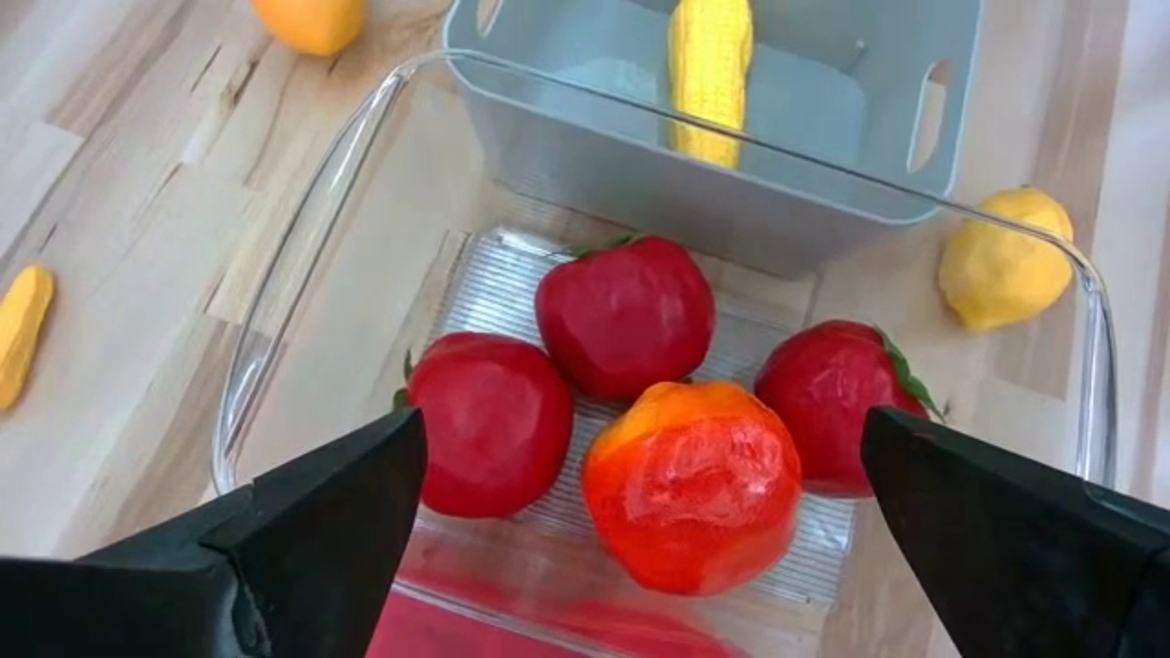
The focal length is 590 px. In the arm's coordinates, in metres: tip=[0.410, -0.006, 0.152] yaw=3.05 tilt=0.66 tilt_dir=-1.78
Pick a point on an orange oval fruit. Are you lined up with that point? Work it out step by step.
Orange oval fruit: at (691, 463)
Spot straight below the gripper: (598, 475)
Error right in the picture ≈ 0.028 m
Error up in the picture ≈ 0.003 m
Picture right, in the arm's axes = (cos(yaw), sin(yaw)) = (cos(3.05), sin(3.05)) = (-0.996, 0.091)
Picture up, in the arm's axes = (-sin(yaw), cos(yaw)) = (-0.091, -0.996)
Move = error right × picture right + error up × picture up = 0.028 × (-0.996, 0.091) + 0.003 × (-0.091, -0.996) = (-0.028, 0.000) m
Target = tip + move = (0.410, -0.006) + (-0.028, 0.000) = (0.382, -0.006) m
Distance to move = √((-0.028)² + 0.000²) = 0.028 m
Lined up (within 0.02 m)? 0.028 ≥ 0.02, so no
